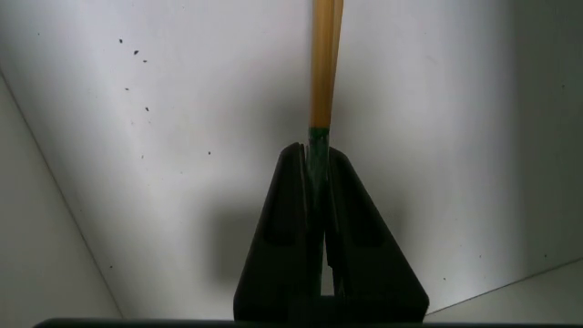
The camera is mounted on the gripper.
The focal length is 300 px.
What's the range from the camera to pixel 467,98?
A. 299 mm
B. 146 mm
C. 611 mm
B
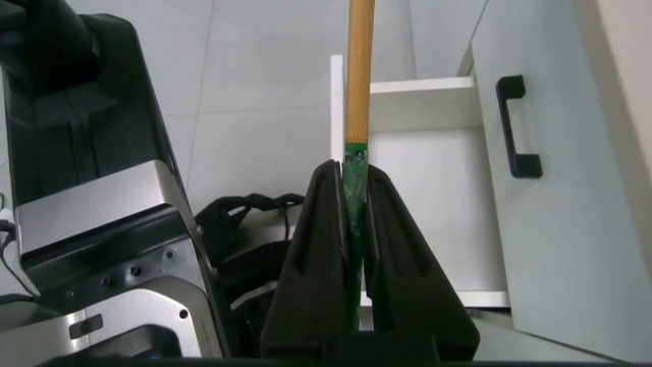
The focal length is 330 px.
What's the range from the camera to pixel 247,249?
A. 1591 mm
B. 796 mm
B
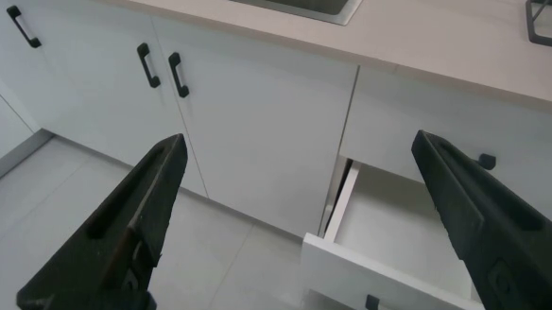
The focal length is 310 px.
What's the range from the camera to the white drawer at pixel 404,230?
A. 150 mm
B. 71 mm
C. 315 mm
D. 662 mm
D
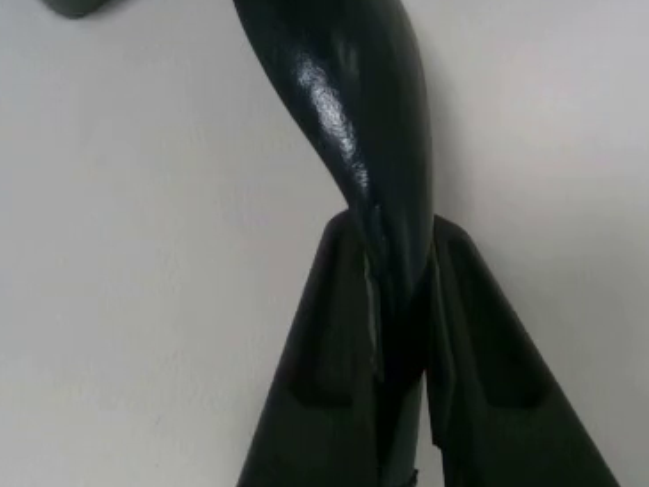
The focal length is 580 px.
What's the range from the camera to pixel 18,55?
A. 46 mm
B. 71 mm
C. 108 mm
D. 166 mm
D
